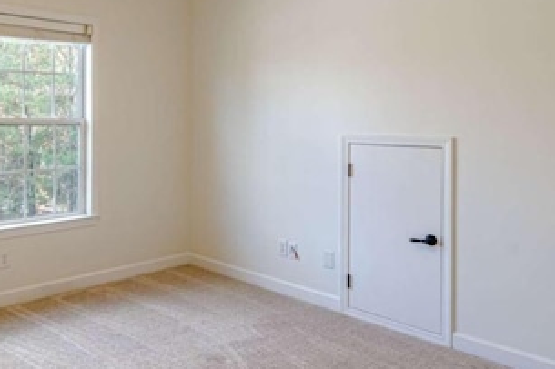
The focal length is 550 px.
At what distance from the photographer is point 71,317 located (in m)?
3.70

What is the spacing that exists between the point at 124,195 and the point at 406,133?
2.33 meters

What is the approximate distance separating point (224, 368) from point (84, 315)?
119cm

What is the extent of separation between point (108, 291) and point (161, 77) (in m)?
1.89

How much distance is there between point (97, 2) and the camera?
4161 millimetres

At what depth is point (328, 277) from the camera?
4206 millimetres

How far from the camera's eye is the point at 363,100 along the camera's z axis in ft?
12.8

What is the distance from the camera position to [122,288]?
4375 mm

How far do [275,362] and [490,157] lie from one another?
171 centimetres

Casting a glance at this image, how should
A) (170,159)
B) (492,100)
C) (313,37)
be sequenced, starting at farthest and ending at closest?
(170,159) > (313,37) > (492,100)

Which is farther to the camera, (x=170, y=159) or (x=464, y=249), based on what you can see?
(x=170, y=159)

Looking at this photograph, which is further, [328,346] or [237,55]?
[237,55]

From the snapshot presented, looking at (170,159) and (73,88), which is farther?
(170,159)

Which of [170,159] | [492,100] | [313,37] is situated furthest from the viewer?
[170,159]

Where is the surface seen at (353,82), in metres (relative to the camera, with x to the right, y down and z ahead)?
(0.51, -0.73, 3.94)

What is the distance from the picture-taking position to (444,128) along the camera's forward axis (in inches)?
140

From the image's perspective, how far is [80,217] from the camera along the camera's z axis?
168 inches

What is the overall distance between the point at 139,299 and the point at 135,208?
87 centimetres

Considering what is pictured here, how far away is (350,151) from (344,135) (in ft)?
0.41

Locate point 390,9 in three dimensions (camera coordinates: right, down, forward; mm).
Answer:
(727, -1168, 3707)

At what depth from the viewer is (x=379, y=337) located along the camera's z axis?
12.3 feet

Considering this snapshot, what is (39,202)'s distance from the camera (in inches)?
159

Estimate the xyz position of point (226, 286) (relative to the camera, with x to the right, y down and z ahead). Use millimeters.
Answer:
(-444, 822, 4597)
